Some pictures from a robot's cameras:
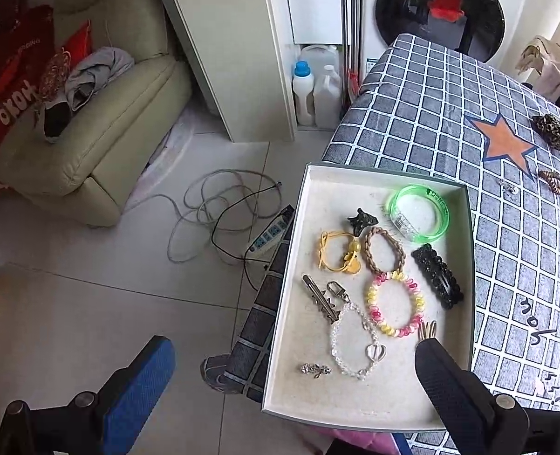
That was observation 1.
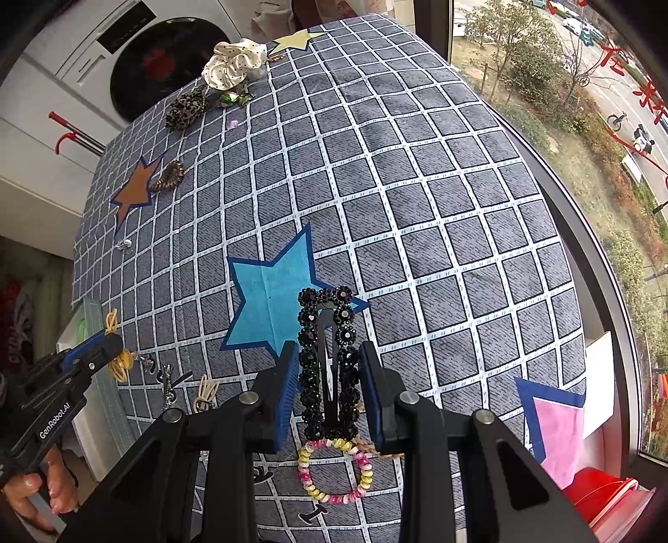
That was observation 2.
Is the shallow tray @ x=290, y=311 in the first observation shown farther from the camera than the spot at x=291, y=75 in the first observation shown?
No.
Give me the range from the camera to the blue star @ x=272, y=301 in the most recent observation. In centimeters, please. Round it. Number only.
22
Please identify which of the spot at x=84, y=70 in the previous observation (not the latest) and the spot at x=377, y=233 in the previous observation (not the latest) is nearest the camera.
spot at x=377, y=233 in the previous observation (not the latest)
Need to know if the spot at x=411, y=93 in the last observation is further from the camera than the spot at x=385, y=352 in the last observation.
Yes.
